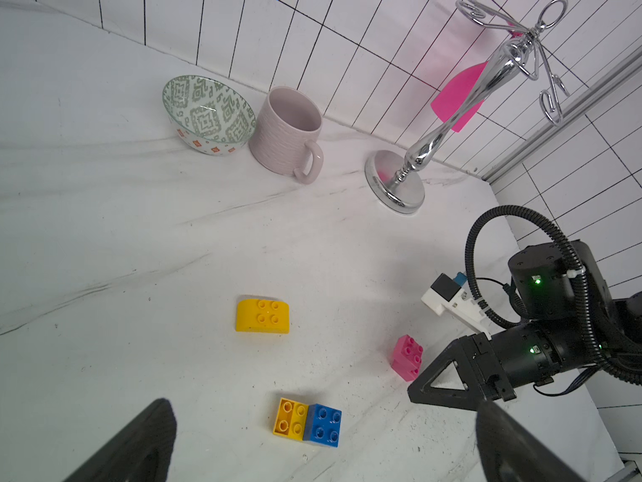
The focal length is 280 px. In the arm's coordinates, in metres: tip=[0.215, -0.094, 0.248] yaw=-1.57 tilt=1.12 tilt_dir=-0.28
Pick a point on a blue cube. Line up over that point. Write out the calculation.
Blue cube: at (322, 425)
Spot straight below the gripper: (204, 439)
Gap right in the image ≈ 0.109 m
Gap up in the image ≈ 0.012 m
Image right, in the arm's axes = (cos(yaw), sin(yaw)) = (cos(-1.57), sin(-1.57)) = (0.001, -1.000)
Image up, in the arm's axes = (-sin(yaw), cos(yaw)) = (1.000, 0.001)
Move = gap right × image right + gap up × image up = 0.109 × (0.001, -1.000) + 0.012 × (1.000, 0.001) = (0.012, -0.109) m
Target = tip + move = (0.215, -0.094) + (0.012, -0.109) = (0.227, -0.203) m
Distance to move = √(0.012² + (-0.109)²) = 0.110 m
Lined up before the move (within 0.02 m)? 0.110 ≥ 0.02, so no
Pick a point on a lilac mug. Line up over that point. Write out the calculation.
Lilac mug: at (283, 144)
Spot straight below the gripper: (204, 439)
Gap right in the image ≈ 0.023 m
Gap up in the image ≈ 0.344 m
Image right, in the arm's axes = (cos(yaw), sin(yaw)) = (cos(-1.57), sin(-1.57)) = (0.001, -1.000)
Image up, in the arm's axes = (-sin(yaw), cos(yaw)) = (1.000, 0.001)
Move = gap right × image right + gap up × image up = 0.023 × (0.001, -1.000) + 0.344 × (1.000, 0.001) = (0.344, -0.023) m
Target = tip + move = (0.215, -0.094) + (0.344, -0.023) = (0.559, -0.117) m
Distance to move = √(0.344² + (-0.023)²) = 0.345 m
Lined up before the move (within 0.02 m)? 0.345 ≥ 0.02, so no
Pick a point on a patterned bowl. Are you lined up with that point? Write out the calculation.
Patterned bowl: at (210, 112)
Spot straight below the gripper: (204, 439)
Gap right in the image ≈ -0.082 m (as if seen from straight overhead; perspective puts the point's pixel right of the landing spot)
Gap up in the image ≈ 0.377 m
Image right, in the arm's axes = (cos(yaw), sin(yaw)) = (cos(-1.57), sin(-1.57)) = (0.001, -1.000)
Image up, in the arm's axes = (-sin(yaw), cos(yaw)) = (1.000, 0.001)
Move = gap right × image right + gap up × image up = -0.082 × (0.001, -1.000) + 0.377 × (1.000, 0.001) = (0.377, 0.082) m
Target = tip + move = (0.215, -0.094) + (0.377, 0.082) = (0.592, -0.012) m
Distance to move = √(0.377² + 0.082²) = 0.386 m
Lined up (within 0.02 m)? 0.386 ≥ 0.02, so no
